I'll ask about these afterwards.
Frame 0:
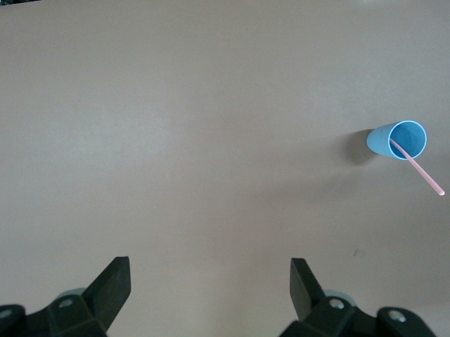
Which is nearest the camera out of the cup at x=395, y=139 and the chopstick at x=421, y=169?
Going with the chopstick.
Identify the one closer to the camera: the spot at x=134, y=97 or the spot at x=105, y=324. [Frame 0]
The spot at x=105, y=324, by the look of it.
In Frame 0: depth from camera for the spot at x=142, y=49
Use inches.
Roughly 23.5 inches from the viewpoint.
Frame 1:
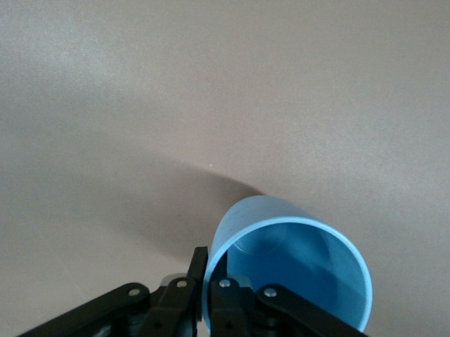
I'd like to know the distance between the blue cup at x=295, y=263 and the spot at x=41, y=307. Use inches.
8.1 inches or so.
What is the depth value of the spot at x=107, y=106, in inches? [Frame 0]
Approximately 23.9 inches.
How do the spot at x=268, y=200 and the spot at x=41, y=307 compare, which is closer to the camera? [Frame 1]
The spot at x=268, y=200 is the nearer one.
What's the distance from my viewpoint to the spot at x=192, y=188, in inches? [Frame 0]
Looks like 24.9 inches.
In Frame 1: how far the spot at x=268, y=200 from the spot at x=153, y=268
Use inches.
The distance is about 4.3 inches.
